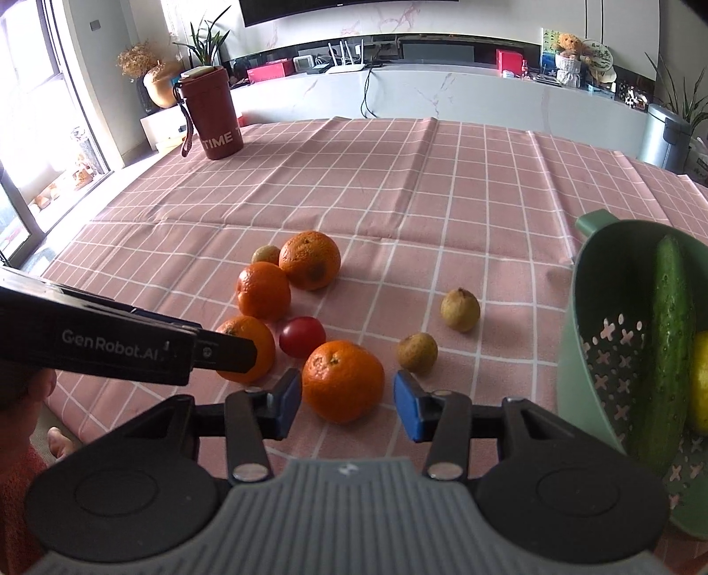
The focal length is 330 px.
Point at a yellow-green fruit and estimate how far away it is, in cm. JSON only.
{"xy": [416, 352], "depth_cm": 18.3}
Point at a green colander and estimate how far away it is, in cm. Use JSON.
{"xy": [608, 314], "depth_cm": 18.0}
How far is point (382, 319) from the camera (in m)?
0.23
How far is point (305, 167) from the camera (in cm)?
40.7
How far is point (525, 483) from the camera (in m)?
0.05
